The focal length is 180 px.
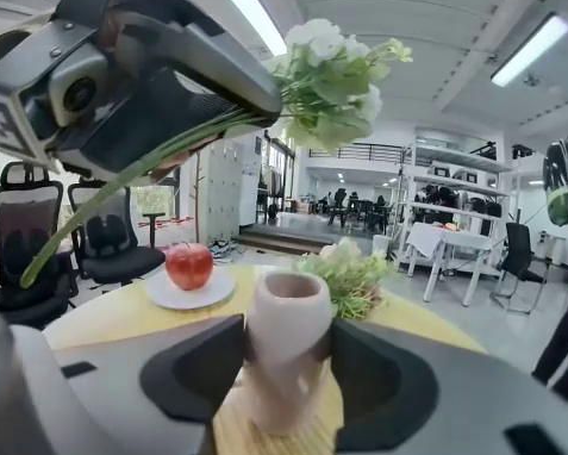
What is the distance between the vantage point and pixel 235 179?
310.5 cm

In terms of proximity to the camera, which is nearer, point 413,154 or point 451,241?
point 451,241

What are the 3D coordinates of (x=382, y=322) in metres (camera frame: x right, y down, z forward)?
(0.156, 0.150, 0.242)

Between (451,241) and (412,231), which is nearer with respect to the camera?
(451,241)

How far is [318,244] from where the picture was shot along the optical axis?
2.922 metres

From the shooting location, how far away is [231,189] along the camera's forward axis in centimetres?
306.6

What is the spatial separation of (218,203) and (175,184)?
85.1 cm

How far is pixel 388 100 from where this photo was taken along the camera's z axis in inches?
101.34

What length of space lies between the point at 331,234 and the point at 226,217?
78.09 inches

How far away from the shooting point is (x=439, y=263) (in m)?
1.351

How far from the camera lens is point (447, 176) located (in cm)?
202.7

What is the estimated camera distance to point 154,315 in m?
0.212

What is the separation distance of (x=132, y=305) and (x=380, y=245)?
3.120 metres

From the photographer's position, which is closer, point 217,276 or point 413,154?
point 217,276

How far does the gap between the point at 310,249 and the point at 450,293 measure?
6.624 ft

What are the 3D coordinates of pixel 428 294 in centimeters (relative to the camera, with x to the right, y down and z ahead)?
(144.7, 67.4, 144.6)

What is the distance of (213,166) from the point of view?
2.565 meters

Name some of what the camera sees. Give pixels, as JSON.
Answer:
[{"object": "small pink vase", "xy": [287, 334]}]
